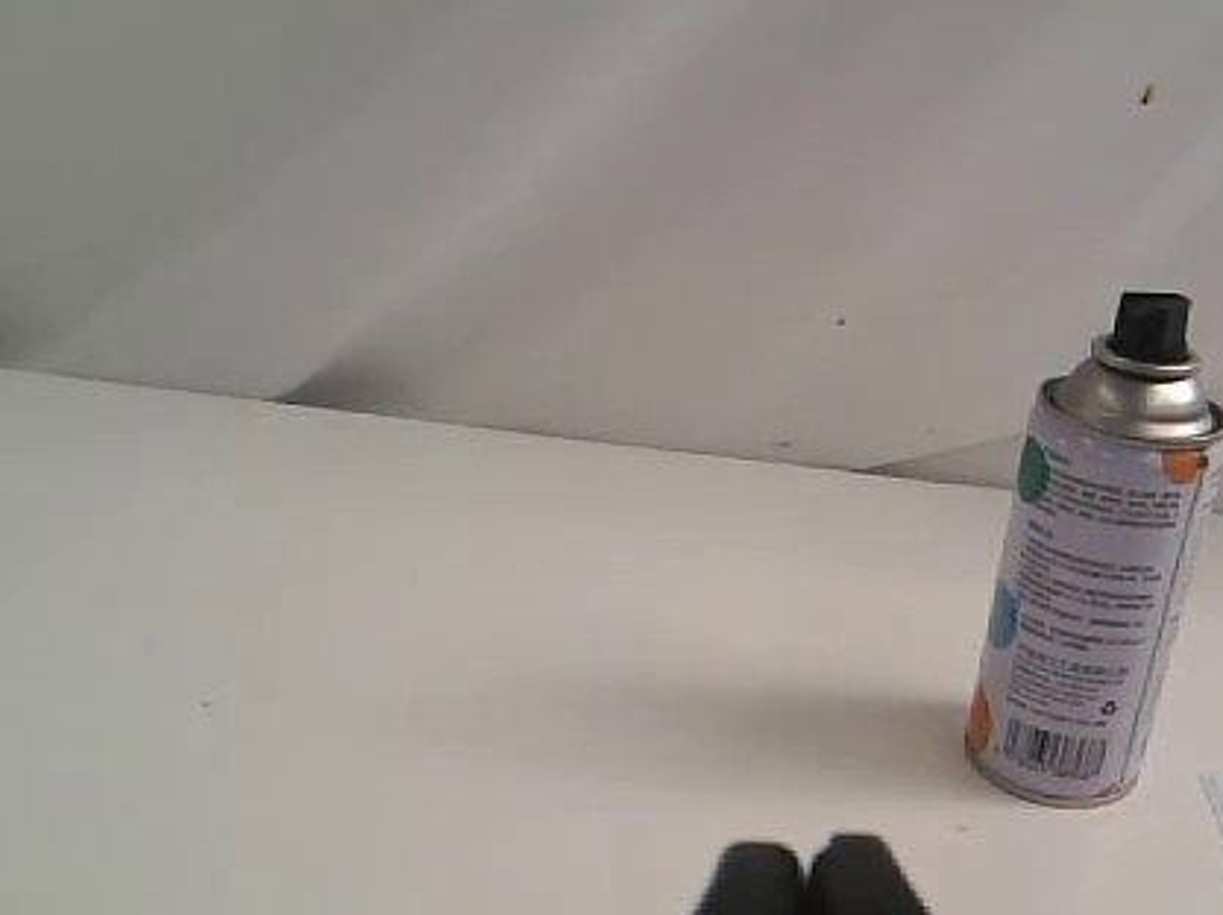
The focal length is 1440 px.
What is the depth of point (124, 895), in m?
0.400
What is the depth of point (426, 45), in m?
0.632
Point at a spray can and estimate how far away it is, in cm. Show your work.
Pixel: (1121, 458)
Edges: (1030, 799), (1165, 295)
Apparent size = √((1165 - 1030)² + (799 - 295)²) = 522 px
Physical size ≈ 16.8 cm
Distance from the camera = focal length · physical size / apparent size = 1440 · 16.8 / 522 = 46.3 cm
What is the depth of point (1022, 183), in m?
0.638
